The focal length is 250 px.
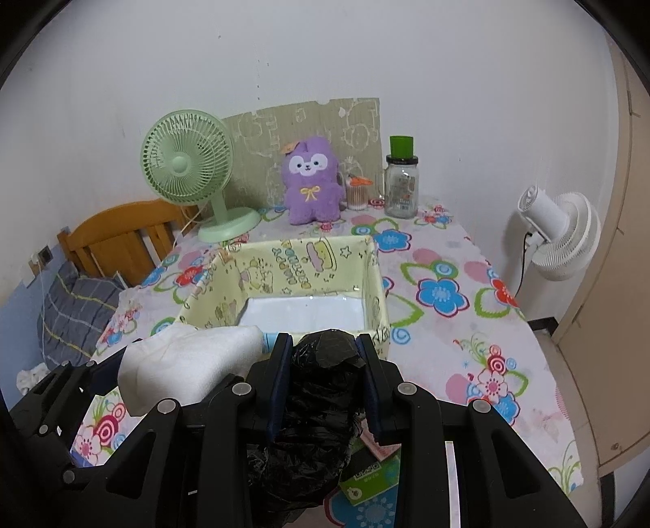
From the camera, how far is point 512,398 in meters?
0.19

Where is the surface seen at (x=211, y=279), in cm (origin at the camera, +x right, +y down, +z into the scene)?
(-13.0, 0.2, 27.3)

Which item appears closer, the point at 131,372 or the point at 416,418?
the point at 416,418

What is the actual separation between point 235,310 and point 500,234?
82.6 cm

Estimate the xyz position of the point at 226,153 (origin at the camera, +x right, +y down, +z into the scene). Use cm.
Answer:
(-19.2, -24.7, 42.6)

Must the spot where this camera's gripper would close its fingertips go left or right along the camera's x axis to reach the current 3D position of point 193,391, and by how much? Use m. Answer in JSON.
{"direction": "left", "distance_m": 0.058}

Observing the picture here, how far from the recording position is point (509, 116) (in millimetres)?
450

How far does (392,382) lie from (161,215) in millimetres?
843

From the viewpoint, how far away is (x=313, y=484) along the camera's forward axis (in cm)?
7.8

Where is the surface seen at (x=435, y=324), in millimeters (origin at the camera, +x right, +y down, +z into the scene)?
(144, 59, 294)

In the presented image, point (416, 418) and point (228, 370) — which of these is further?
point (228, 370)

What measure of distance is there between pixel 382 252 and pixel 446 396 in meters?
0.28

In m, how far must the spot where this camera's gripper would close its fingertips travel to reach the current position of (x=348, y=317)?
0.19

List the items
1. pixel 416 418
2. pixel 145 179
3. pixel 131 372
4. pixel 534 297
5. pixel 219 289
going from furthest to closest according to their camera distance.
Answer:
pixel 534 297, pixel 145 179, pixel 219 289, pixel 131 372, pixel 416 418

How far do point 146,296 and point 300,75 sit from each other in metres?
0.62

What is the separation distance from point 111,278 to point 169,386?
1.11 meters

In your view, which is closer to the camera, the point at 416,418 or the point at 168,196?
the point at 416,418

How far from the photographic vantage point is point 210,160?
0.41 metres

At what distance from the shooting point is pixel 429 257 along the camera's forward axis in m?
0.41

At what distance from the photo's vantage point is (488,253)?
2.391 feet

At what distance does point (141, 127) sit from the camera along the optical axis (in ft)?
1.70

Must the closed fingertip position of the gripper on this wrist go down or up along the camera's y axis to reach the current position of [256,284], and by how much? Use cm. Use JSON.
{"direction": "up", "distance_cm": 2.8}

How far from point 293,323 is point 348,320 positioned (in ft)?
0.23

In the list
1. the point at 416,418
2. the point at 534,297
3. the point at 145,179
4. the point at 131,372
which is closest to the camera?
the point at 416,418

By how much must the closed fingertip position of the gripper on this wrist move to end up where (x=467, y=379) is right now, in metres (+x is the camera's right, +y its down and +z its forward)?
(0.155, 0.074, 0.093)

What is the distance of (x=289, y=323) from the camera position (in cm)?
31.6

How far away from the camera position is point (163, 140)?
1.201ft
